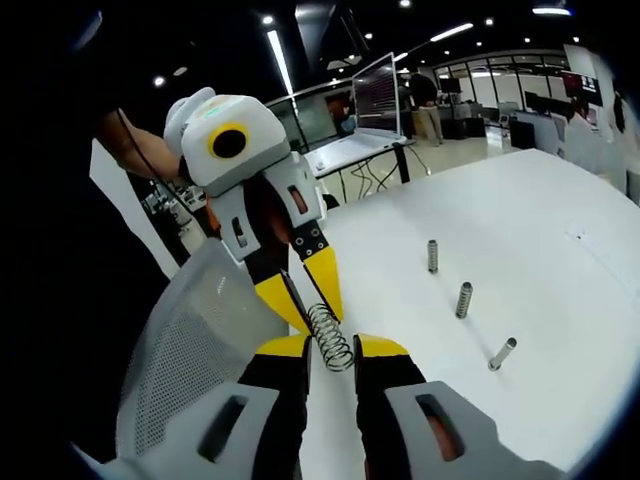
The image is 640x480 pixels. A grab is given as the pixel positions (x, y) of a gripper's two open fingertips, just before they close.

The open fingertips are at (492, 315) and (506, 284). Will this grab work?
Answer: No

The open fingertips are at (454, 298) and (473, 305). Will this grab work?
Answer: Yes

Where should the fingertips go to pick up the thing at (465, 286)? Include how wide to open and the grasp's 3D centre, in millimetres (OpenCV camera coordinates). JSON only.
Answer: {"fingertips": [[450, 290], [478, 315]], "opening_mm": 52, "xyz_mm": [163, 70, 209]}

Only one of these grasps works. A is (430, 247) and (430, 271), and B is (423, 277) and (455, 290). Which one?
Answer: A

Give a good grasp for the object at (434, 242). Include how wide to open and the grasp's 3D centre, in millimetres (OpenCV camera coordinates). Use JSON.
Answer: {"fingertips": [[419, 253], [447, 263]], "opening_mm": 50, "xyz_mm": [155, 21, 286]}

